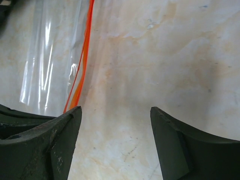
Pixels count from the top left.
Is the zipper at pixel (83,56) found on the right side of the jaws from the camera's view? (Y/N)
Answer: N
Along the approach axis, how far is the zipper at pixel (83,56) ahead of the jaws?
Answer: 12.6 cm
